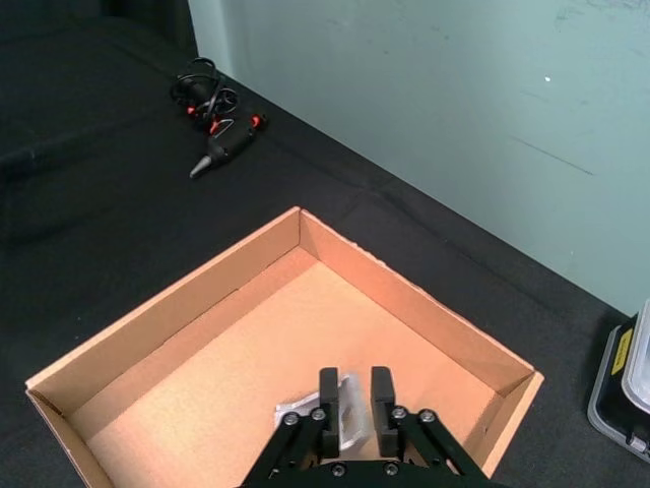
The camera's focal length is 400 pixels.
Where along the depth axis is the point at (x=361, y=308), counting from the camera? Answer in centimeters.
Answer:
About 29.7 cm from the camera.
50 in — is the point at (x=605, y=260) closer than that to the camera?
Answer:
Yes.
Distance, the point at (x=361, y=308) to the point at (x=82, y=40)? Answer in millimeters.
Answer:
Just about 575 mm.
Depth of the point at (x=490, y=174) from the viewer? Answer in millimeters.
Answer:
Its depth is about 631 mm.
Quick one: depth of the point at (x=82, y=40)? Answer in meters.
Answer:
Somewhere near 0.570 m.
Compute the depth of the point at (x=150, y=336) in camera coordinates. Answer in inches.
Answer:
Roughly 9.9 in.
